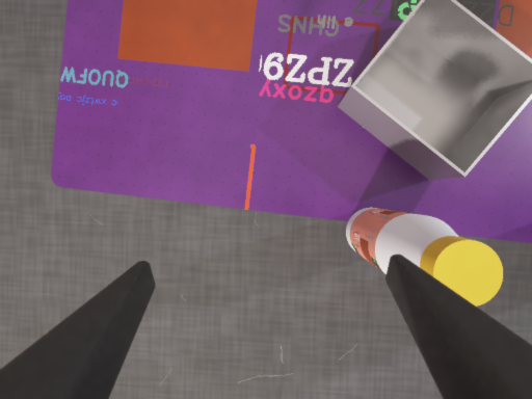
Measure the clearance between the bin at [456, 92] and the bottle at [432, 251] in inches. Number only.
2

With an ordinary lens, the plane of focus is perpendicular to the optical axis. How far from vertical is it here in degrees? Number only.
87

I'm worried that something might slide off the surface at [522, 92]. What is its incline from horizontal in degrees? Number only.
89

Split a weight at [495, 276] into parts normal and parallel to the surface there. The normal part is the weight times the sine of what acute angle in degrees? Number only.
90

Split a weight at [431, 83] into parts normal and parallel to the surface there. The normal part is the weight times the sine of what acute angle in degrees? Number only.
90

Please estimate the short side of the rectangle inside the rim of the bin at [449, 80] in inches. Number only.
4

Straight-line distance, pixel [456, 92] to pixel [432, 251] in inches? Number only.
8

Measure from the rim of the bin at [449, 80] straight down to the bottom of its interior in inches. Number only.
2

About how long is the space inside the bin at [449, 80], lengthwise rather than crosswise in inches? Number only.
4

